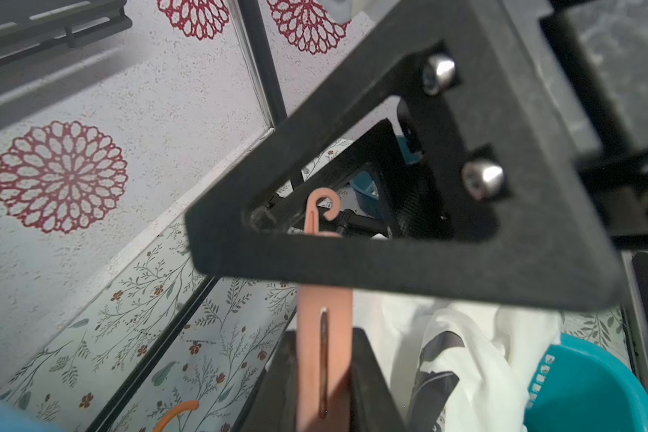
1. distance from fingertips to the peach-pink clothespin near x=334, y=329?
about 25 mm
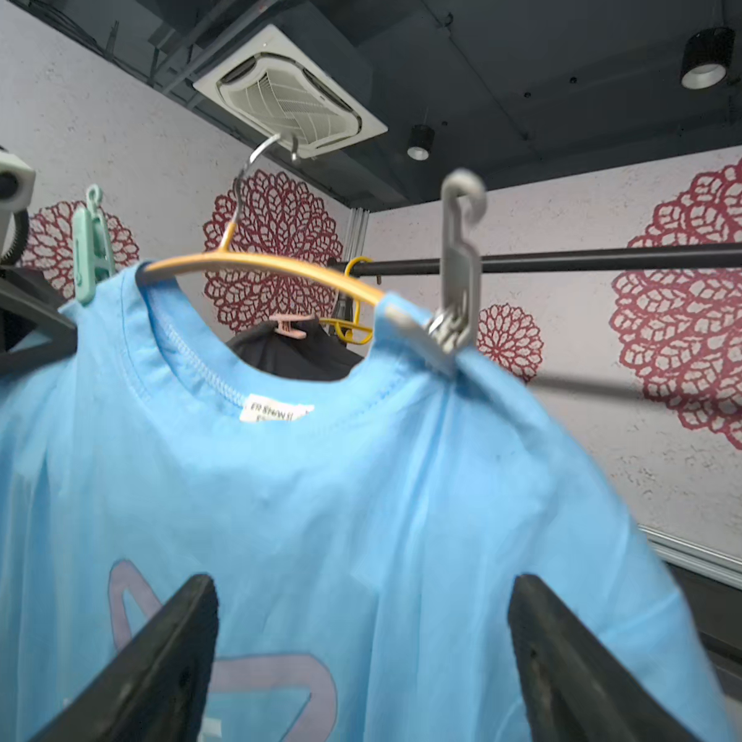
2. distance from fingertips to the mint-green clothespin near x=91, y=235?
about 272 mm
